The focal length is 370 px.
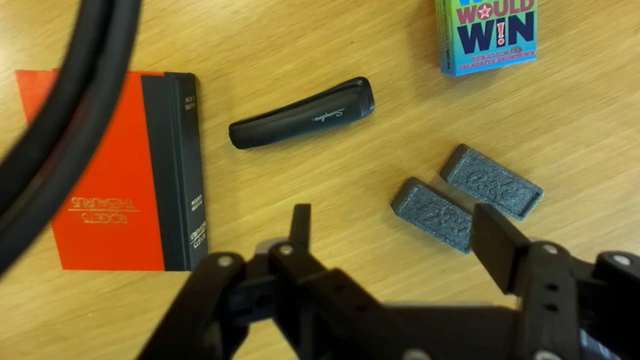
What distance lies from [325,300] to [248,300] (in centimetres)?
3.5

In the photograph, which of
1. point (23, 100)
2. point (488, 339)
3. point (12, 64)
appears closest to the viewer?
point (488, 339)

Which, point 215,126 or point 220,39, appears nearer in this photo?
point 220,39

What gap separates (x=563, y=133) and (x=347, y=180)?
281 millimetres

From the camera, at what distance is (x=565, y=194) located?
0.495m

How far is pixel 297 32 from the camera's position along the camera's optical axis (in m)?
0.408

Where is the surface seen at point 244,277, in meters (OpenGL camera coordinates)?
(-0.024, -0.030, -0.113)

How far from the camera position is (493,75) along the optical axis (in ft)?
1.436

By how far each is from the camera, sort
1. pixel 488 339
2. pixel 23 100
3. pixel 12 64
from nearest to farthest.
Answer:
pixel 488 339 → pixel 23 100 → pixel 12 64

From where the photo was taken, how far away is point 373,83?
433 mm

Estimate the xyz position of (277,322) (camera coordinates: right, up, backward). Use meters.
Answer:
(-0.015, -0.046, -0.120)

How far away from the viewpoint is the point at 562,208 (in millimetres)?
502

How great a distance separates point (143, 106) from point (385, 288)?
15.54 inches

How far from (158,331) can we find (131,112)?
35.2cm

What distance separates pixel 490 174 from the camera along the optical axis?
0.457m

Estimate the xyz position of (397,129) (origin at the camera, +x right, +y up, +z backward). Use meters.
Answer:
(0.092, 0.065, -0.455)

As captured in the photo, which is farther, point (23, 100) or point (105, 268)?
point (105, 268)

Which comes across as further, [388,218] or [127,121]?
[388,218]

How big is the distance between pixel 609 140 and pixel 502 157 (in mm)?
137

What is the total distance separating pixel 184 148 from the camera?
0.405 m

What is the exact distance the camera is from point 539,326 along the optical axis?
7.8cm

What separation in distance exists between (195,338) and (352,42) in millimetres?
389

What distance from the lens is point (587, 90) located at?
0.448 m
